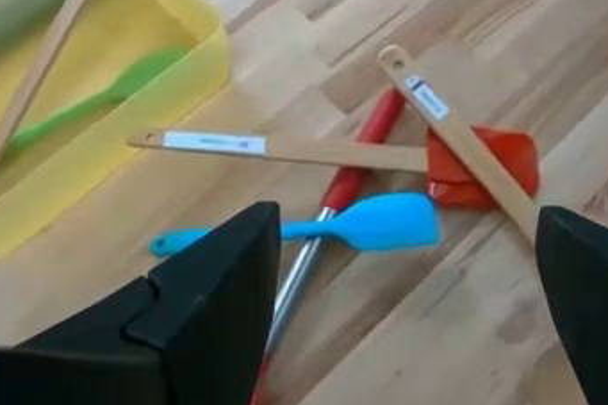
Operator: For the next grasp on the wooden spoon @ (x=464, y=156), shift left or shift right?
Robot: Right
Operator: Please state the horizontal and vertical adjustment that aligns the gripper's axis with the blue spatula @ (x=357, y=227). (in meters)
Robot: Left: 0.007m, then down: 0.137m
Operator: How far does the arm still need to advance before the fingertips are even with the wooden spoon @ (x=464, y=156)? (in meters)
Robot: Approximately 0.291m
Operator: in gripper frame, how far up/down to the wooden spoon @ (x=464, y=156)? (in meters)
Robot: Down: 0.103m
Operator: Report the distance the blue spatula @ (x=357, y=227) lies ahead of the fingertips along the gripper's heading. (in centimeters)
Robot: Approximately 24.8cm
